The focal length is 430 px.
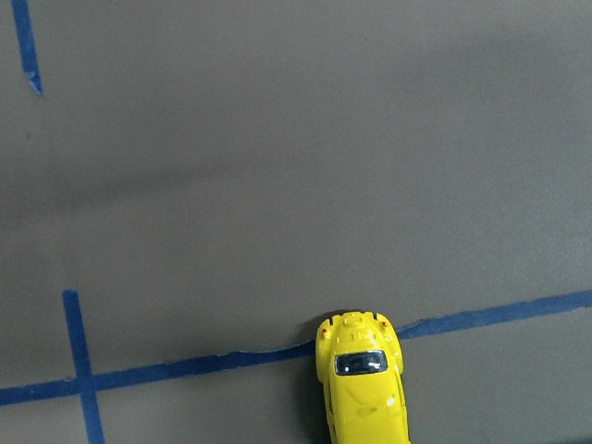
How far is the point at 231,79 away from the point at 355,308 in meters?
0.155

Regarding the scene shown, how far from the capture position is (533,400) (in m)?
0.241

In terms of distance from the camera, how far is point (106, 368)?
25.6 cm

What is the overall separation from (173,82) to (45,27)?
0.292 ft

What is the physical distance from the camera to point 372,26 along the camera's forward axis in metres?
0.252

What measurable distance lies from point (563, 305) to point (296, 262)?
0.504 ft

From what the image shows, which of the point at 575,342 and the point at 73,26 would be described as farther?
the point at 73,26

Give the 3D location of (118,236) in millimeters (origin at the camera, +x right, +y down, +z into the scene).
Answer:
(-107, 9, 258)

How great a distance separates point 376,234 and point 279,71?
0.112 metres

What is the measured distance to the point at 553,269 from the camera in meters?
0.243

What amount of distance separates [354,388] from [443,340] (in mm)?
67

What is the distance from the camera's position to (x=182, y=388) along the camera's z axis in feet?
0.831

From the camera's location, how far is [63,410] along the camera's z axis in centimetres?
25.7

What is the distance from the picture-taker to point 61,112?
0.858 feet

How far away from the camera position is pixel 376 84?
0.823 ft

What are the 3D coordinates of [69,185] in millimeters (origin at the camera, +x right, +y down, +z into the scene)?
(-138, -21, 260)

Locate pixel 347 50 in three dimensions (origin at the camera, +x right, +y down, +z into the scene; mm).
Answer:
(30, -100, 252)

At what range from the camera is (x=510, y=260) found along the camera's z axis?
0.801ft

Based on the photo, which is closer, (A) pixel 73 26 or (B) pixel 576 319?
(B) pixel 576 319

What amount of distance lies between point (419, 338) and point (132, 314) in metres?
0.170
